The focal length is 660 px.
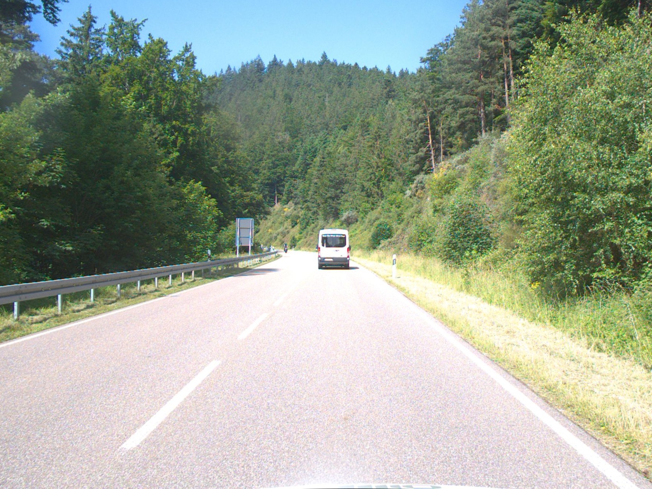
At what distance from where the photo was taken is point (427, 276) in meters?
29.5

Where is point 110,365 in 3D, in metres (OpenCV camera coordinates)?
(-2.72, 1.46, 8.44)

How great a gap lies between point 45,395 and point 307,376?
9.19 feet

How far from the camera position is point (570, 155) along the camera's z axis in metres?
13.4

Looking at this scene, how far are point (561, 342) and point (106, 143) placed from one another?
23277 millimetres

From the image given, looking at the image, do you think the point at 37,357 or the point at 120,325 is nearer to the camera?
the point at 37,357

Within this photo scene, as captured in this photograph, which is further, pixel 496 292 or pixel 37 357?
pixel 496 292

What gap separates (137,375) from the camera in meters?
7.88

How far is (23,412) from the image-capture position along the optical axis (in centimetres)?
606

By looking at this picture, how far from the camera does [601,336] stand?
10.4 metres

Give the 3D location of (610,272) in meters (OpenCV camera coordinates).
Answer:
(5.80, 0.55, 13.21)

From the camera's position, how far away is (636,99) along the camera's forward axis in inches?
500

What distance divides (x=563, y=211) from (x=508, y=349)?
18.6 ft

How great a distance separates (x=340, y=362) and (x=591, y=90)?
27.0ft

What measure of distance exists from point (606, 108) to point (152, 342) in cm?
966

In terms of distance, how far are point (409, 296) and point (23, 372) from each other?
13.6 meters

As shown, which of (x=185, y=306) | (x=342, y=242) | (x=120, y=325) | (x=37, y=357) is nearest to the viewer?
(x=37, y=357)

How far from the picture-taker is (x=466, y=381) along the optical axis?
7.37 m

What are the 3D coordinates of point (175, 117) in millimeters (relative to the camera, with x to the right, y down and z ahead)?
(-15904, -12773, 70200)

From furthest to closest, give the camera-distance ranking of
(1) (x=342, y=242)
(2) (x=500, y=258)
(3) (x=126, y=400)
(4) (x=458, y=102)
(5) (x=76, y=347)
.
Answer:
(4) (x=458, y=102)
(1) (x=342, y=242)
(2) (x=500, y=258)
(5) (x=76, y=347)
(3) (x=126, y=400)

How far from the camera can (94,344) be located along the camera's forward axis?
10.4m

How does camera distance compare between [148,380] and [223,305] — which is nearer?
[148,380]

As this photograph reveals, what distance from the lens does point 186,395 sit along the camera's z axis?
6.75m
